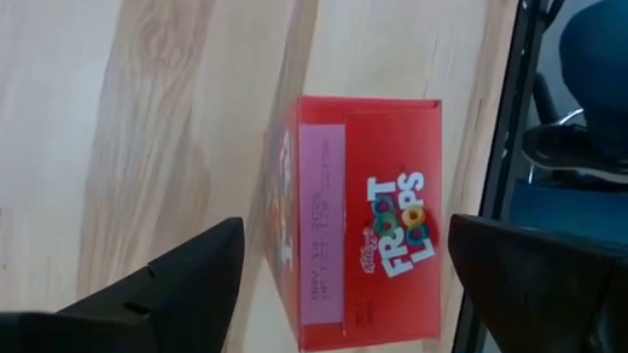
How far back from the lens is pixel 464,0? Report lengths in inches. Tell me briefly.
Pixel 464,0 has a depth from the camera of 9.9 inches.
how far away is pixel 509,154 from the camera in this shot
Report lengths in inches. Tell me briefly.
In camera coordinates, pixel 509,154 has a depth of 10.3 inches.
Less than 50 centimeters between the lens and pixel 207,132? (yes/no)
yes
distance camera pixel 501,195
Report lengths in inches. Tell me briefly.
Pixel 501,195 appears at a camera distance of 10.3 inches.
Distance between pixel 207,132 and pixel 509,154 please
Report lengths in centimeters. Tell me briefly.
The actual distance between pixel 207,132 and pixel 509,154 is close to 19.5 centimeters.
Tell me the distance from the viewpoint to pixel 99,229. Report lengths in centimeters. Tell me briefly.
Relative to the camera, pixel 99,229 sits at a depth of 20.7 centimeters.
